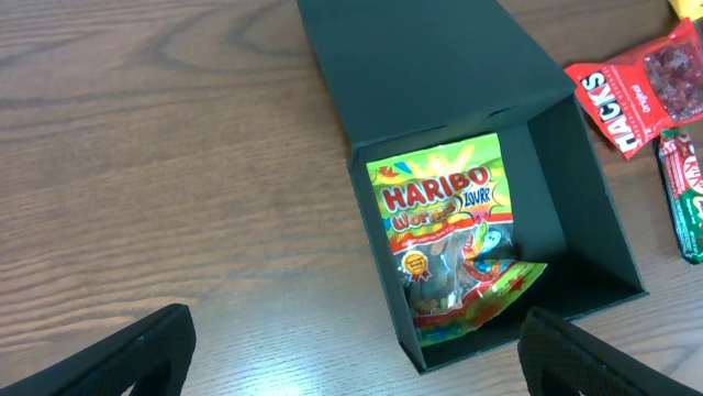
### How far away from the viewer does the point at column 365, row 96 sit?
0.307 m

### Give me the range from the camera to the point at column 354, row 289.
0.350 m

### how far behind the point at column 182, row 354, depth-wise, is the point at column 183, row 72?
0.272 m

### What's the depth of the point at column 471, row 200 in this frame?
0.342 m

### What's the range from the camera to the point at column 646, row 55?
0.369 m

